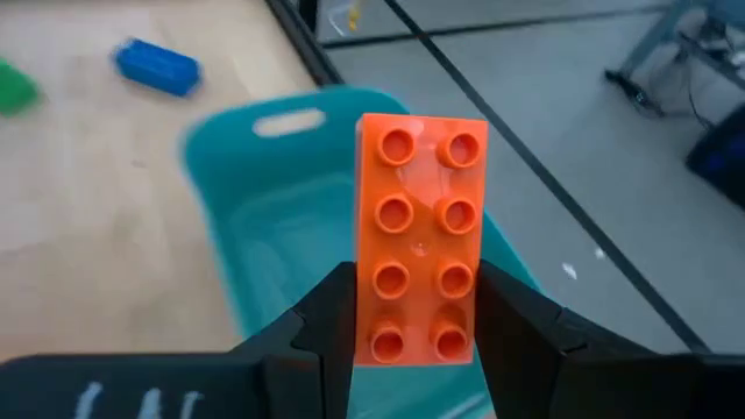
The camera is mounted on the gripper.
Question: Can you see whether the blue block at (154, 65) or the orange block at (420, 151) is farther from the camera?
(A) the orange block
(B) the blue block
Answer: (B) the blue block

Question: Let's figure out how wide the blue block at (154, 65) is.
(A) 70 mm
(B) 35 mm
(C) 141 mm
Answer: (B) 35 mm

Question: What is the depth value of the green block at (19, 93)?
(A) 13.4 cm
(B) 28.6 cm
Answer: (B) 28.6 cm

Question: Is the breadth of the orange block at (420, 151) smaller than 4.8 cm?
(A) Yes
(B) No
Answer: (A) Yes

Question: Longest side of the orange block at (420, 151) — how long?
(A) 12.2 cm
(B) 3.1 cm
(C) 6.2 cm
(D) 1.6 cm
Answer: (C) 6.2 cm

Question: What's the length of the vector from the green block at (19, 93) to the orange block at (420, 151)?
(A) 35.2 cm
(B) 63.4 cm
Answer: (A) 35.2 cm

